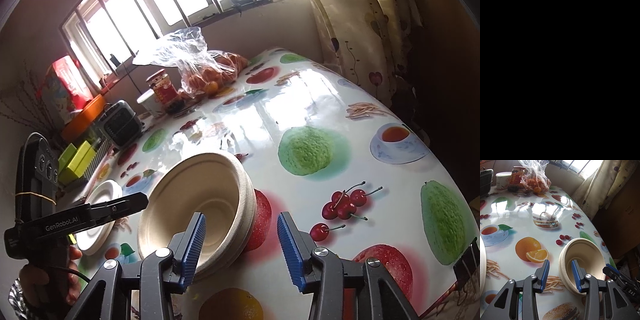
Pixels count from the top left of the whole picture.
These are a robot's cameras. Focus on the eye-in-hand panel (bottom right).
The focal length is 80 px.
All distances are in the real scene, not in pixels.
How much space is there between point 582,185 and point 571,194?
17.0 cm

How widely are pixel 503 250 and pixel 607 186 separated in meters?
0.754

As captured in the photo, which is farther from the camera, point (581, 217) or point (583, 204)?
point (583, 204)

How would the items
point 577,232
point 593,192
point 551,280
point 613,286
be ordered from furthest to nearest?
point 593,192
point 577,232
point 551,280
point 613,286

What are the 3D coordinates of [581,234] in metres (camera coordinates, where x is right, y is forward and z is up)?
(0.086, 0.303, 0.022)

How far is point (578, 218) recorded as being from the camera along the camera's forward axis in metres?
0.364

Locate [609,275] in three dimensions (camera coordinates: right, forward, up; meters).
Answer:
(0.116, 0.135, -0.083)

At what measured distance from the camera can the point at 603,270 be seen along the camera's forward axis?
0.494 feet

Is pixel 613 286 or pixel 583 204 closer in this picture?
pixel 613 286

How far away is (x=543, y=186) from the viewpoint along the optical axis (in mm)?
329

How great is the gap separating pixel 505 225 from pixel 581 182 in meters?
0.823

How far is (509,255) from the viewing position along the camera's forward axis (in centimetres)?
13.7

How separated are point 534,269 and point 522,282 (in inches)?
3.31

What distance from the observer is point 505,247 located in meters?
0.140

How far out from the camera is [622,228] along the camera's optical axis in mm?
686

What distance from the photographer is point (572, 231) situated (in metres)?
0.287

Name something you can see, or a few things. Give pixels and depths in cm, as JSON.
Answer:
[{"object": "worktop", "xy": [513, 268], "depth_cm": 12.7}, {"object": "nested bowls", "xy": [584, 257], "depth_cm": 20.1}]

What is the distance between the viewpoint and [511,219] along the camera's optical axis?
0.610 feet
